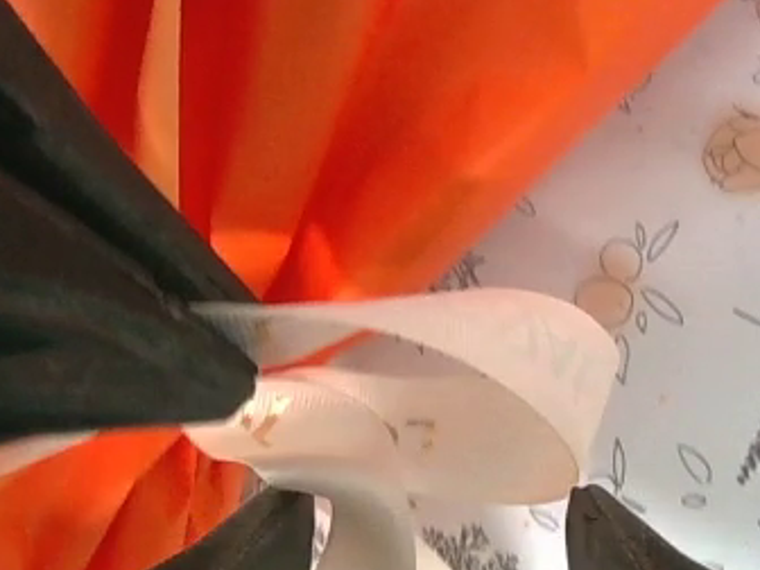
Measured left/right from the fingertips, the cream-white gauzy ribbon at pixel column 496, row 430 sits 10 mm to the right.
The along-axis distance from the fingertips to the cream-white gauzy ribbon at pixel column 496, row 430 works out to 15 mm.
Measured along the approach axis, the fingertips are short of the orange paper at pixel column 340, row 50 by 51 mm.
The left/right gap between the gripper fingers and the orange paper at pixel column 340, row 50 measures 16 mm to the left.
